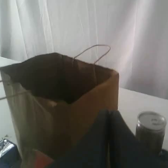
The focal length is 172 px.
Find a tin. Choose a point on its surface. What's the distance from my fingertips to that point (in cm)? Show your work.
Where the fingertips would meet: at (109, 122), depth: about 12.0 cm
Tin: at (150, 131), depth: about 41.9 cm
Forward = object depth - fingertip depth = 41.9 - 12.0 = 29.9 cm
Right of the fingertips: about 9.9 cm
Down from the fingertips: about 10.2 cm
Straight-line distance = sqrt(forward^2 + right^2 + down^2) = sqrt(29.9^2 + 9.9^2 + 10.2^2) = 33.1 cm
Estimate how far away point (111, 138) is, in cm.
9.4
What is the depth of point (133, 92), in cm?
82.3
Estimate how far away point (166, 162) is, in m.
0.431
